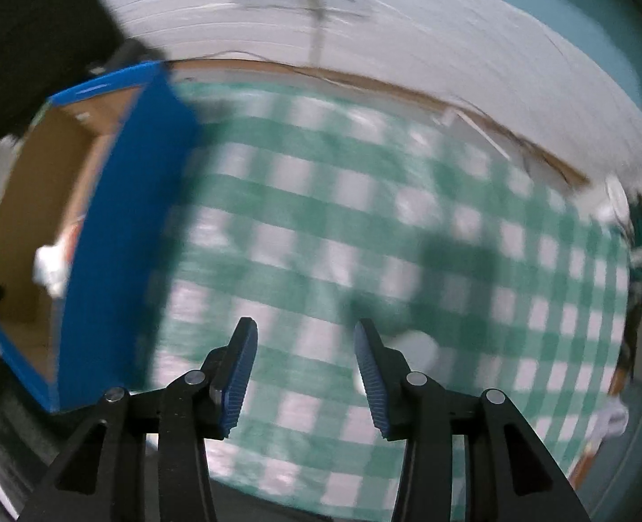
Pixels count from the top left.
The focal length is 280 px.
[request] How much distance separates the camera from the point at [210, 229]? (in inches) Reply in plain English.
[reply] The depth of the point at [210, 229] is 9.3 inches.
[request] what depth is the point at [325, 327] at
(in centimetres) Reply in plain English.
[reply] In this image, the depth of the point at [325, 327] is roughly 24.0 centimetres.
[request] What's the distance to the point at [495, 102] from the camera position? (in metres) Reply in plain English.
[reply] The point at [495, 102] is at a depth of 0.564 metres.
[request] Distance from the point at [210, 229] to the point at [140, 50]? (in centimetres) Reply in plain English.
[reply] Between the point at [140, 50] and the point at [210, 229], the distance is 89.7 centimetres.
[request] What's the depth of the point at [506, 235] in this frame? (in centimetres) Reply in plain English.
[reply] The z-distance from the camera to the point at [506, 235] is 24.8 centimetres.
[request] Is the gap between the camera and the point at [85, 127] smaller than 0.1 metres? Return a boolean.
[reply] false
